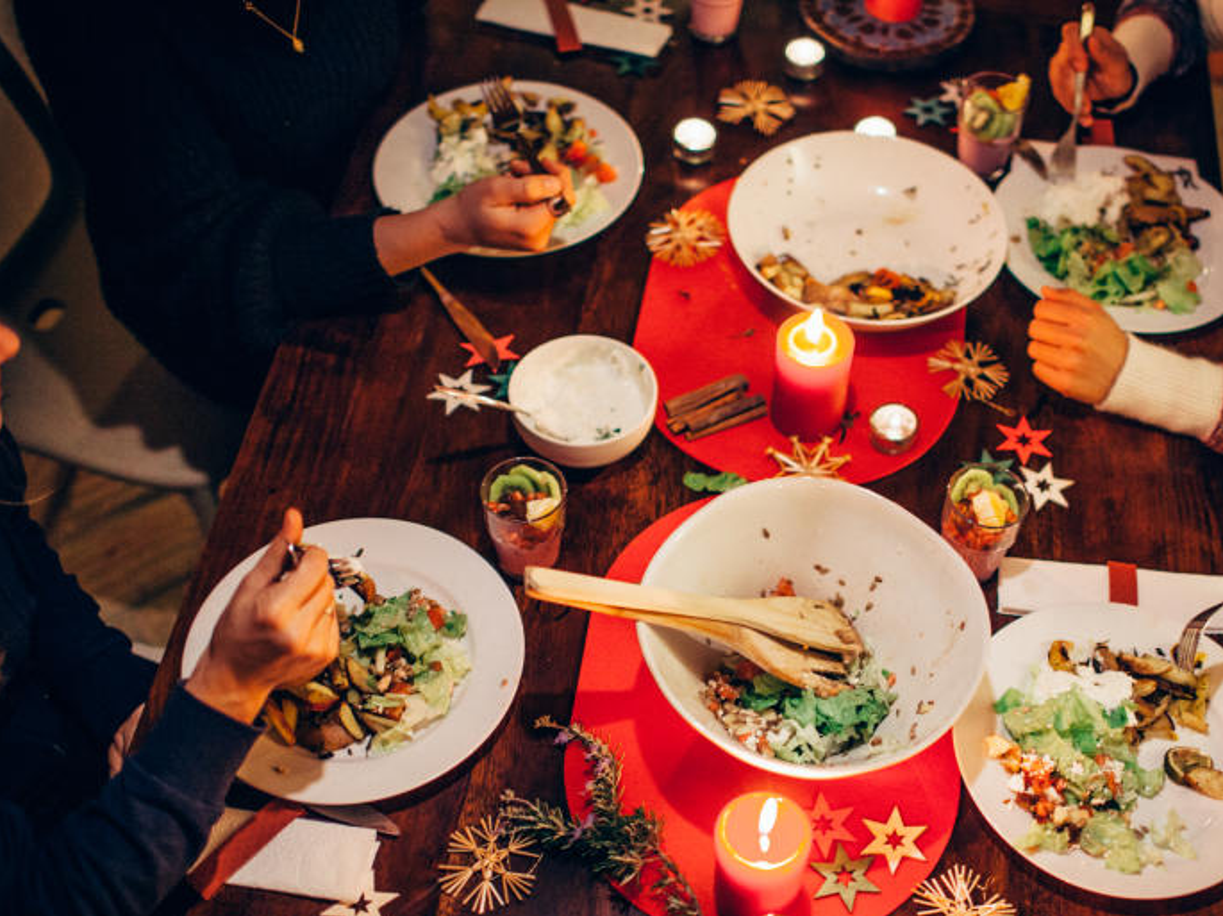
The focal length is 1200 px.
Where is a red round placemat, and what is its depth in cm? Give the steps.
Position in the image: (720, 775)
Opposite edges: (581, 679), (916, 882)
Apparent size = √((916 - 581)² + (882 - 679)²) = 392 px
Physical size ≈ 30.6 cm
Distance from the camera = focal length · physical size / apparent size = 1200 · 30.6 / 392 = 93.7 cm
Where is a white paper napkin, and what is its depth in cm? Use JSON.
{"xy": [1097, 590], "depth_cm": 103.5}
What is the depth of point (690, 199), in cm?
127.9
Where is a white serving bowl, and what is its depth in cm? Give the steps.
Position in the image: (829, 566)
Opposite edges: (661, 549), (982, 659)
Apparent size = √((982 - 661)² + (659 - 549)²) = 339 px
Physical size ≈ 26.5 cm
Distance from the camera = focal length · physical size / apparent size = 1200 · 26.5 / 339 = 93.8 cm
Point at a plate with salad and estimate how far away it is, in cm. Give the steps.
Position in the image: (386, 668)
Opposite edges: (275, 793), (479, 557)
Apparent size = √((479 - 275)² + (793 - 557)²) = 312 px
Physical size ≈ 24.3 cm
Distance from the camera = focal length · physical size / apparent size = 1200 · 24.3 / 312 = 93.5 cm
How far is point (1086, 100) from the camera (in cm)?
136.3
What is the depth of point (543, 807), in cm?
90.1
